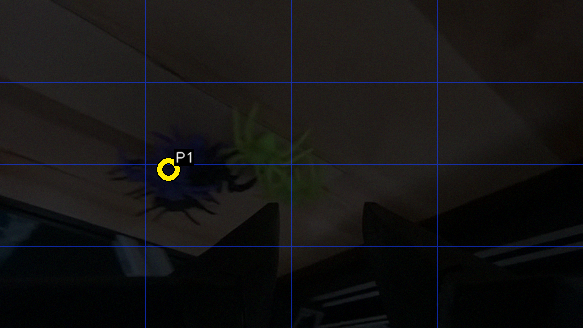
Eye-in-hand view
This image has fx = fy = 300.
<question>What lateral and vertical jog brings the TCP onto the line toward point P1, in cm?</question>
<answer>Left by 5.4 centimetres, up by 1.9 centimetres</answer>
